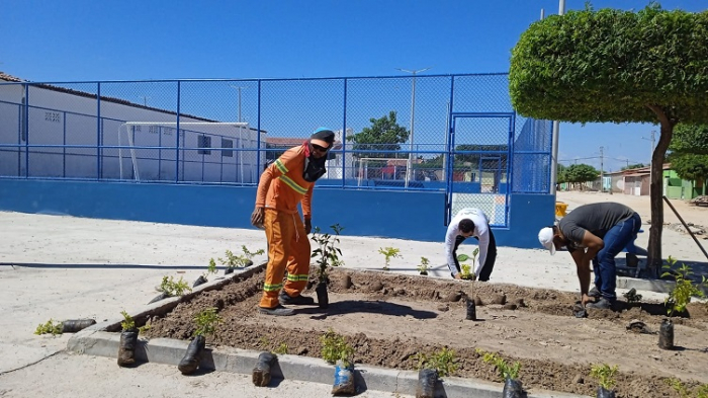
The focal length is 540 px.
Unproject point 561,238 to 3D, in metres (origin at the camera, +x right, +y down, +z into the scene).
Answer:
(2.25, 0.43, 5.88)

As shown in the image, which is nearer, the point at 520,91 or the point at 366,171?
the point at 520,91

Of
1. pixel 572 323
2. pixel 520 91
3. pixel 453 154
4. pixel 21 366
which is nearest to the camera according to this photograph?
pixel 21 366

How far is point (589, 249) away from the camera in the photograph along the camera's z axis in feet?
18.6

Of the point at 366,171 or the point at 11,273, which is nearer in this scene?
the point at 11,273

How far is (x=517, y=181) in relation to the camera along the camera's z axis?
12.2 meters

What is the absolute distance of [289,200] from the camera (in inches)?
214

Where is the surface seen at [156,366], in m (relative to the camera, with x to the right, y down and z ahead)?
(-1.54, 1.30, 4.21)

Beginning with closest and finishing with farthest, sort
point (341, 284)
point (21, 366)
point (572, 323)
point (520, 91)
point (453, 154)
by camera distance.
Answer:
point (21, 366)
point (572, 323)
point (341, 284)
point (520, 91)
point (453, 154)

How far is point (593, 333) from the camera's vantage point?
504cm

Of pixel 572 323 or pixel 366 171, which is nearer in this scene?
pixel 572 323

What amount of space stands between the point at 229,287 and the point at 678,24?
22.0 ft

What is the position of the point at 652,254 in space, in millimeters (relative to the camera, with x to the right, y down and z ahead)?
(4646, 865, 8438)

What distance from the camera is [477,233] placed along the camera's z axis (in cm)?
672

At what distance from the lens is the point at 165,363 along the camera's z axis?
14.0 feet

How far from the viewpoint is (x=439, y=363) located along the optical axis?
3770 millimetres

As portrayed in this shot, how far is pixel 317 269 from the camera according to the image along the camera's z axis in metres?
7.10

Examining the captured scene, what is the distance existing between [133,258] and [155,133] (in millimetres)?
17741

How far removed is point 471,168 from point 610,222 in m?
8.34

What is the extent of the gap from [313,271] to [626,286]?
4.49 metres

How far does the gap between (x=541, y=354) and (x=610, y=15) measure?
5379 mm

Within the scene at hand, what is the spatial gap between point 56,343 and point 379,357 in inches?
110

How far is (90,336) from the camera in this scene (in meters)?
4.43
